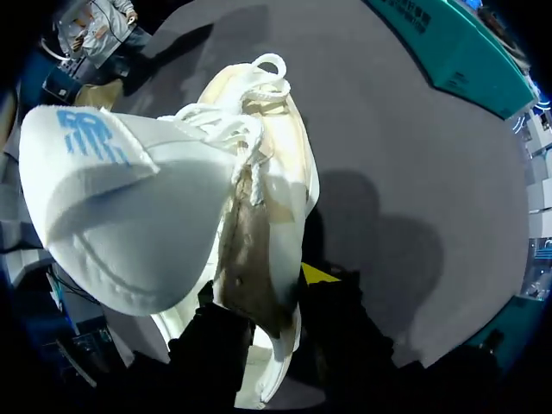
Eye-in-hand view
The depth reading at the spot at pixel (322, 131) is 0.170 m.
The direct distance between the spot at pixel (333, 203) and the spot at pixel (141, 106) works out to 0.332 m.
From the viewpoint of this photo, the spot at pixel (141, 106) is 0.217 m away.
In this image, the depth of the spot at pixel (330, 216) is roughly 0.158 m.
